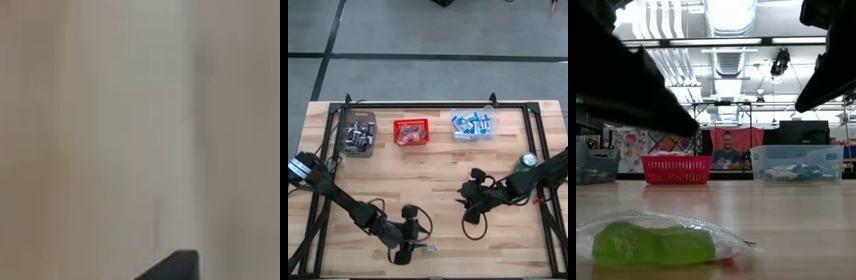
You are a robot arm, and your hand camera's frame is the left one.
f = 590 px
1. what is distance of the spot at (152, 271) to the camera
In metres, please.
0.095 m
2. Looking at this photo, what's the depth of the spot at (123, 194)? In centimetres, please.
18.9 cm
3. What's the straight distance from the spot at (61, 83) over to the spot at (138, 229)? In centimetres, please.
6.8 cm
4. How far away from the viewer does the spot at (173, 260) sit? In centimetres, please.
10.1 cm
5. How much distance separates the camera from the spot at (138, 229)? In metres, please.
0.180 m
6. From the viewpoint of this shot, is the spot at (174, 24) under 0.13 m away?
no
